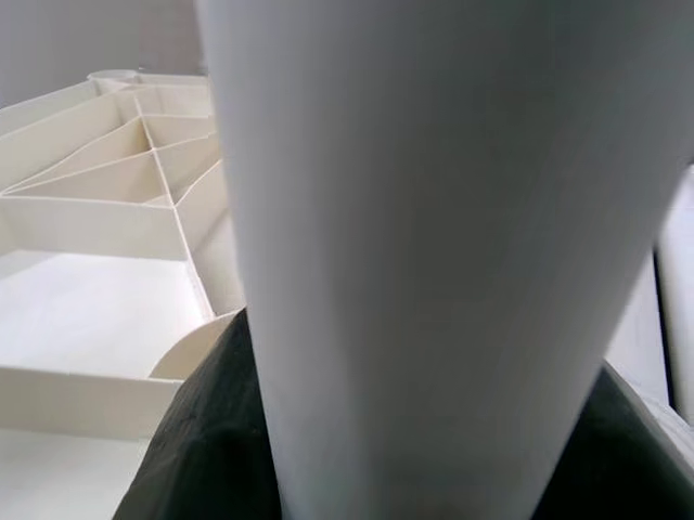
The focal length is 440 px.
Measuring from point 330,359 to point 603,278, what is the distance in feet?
0.12

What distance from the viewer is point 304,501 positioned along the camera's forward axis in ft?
0.19

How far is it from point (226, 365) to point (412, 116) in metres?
0.04

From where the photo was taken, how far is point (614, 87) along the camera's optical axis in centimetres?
4.2

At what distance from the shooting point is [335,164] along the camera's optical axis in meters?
0.04

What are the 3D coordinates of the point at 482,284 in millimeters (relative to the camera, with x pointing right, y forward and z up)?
(15, 49, -3)

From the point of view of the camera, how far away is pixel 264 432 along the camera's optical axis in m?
0.06

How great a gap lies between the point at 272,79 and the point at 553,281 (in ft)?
0.13

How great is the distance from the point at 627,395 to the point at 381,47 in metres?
0.06

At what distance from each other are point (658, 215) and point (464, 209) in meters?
0.03

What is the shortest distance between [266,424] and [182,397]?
1.3cm

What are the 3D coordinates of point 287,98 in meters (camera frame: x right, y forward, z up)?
(-0.006, 0.044, 0.016)

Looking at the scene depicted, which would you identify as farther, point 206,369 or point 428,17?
point 206,369

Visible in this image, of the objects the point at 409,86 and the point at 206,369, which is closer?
the point at 409,86

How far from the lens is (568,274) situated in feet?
0.17

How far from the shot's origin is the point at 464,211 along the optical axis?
0.150 ft

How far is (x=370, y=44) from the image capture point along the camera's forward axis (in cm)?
4.0

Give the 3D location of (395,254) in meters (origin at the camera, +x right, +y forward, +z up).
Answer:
(0.005, 0.048, 0.000)

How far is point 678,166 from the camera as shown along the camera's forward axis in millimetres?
48

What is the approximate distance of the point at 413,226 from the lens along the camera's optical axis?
46 millimetres
